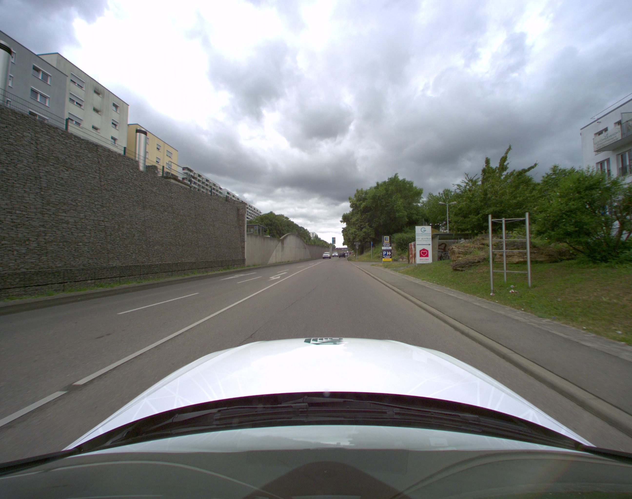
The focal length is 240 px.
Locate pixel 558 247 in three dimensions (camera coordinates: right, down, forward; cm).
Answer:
(846, -1, 839)

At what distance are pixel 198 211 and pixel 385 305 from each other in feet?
49.6

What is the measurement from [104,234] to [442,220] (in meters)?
50.0

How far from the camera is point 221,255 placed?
61.7 feet

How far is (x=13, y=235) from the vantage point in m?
7.52

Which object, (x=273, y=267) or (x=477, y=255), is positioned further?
(x=273, y=267)

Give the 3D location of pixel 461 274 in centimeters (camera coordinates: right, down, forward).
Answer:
(612, 113, 1023)

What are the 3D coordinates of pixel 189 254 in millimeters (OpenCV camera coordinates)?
(-8476, 383, 15249)

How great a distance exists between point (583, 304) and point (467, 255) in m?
6.37

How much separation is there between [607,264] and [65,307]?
15292mm

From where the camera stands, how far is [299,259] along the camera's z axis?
43337mm

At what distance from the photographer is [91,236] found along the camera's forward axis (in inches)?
384

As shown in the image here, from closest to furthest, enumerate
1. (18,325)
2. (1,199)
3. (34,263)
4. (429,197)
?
(18,325) → (1,199) → (34,263) → (429,197)

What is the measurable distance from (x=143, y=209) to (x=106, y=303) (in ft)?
21.7

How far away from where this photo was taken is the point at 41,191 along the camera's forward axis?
8334 mm

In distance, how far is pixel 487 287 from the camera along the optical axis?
7815 millimetres

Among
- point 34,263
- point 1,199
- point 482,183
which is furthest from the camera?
point 482,183

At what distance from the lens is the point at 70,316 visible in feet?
19.5

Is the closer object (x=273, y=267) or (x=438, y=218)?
(x=273, y=267)

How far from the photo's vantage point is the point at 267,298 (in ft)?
26.0

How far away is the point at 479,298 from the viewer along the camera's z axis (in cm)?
690

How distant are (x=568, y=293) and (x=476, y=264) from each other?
4.61 metres

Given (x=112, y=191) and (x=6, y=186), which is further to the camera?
(x=112, y=191)
